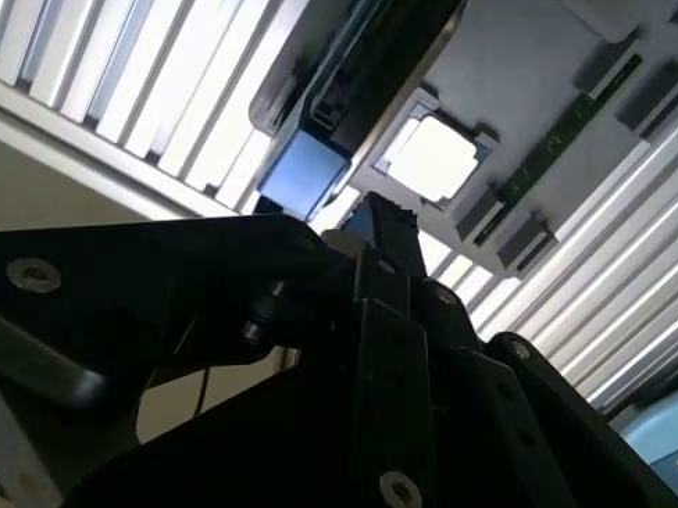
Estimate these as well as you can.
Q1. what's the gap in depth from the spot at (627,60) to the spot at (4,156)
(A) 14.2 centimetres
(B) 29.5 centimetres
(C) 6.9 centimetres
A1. (C) 6.9 centimetres

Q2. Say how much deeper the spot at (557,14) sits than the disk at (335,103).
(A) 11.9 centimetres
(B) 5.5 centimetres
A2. (A) 11.9 centimetres

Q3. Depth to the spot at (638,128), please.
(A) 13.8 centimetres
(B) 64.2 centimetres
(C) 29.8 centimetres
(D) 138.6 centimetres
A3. (C) 29.8 centimetres

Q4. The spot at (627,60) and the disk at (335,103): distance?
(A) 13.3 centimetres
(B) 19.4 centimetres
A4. (B) 19.4 centimetres

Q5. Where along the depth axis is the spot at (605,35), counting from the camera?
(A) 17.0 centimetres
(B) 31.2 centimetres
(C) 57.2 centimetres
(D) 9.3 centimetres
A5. (A) 17.0 centimetres

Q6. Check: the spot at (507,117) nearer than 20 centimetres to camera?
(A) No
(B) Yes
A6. (A) No

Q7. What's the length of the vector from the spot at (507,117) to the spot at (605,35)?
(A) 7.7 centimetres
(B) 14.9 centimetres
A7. (B) 14.9 centimetres

